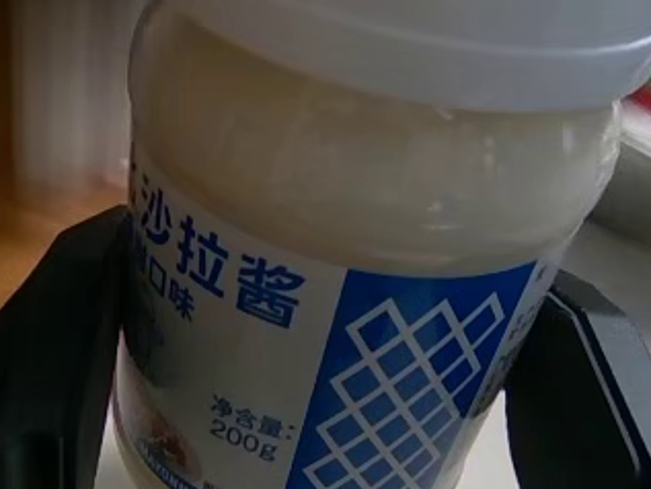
The distance between the lens and the point at (395, 487) is 9.6 cm.
The point at (387, 140) lies at roughly 6.7 cm from the camera.
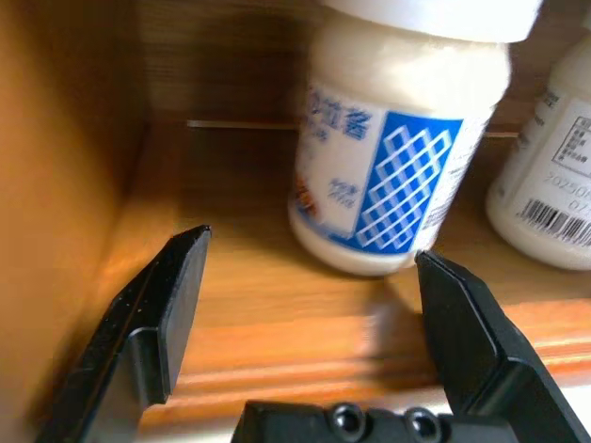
The distance between the lens and the point at (214, 301) is 11.5 cm.
The point at (588, 197) lies at roughly 12.0 cm from the camera.
